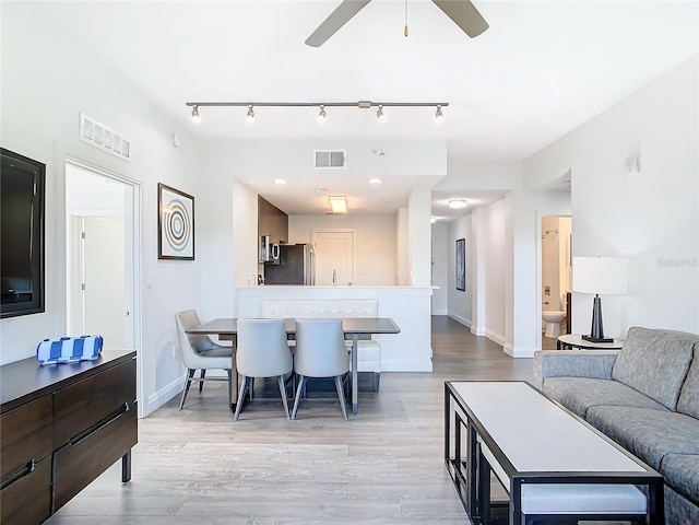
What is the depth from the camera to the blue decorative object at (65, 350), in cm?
215.2
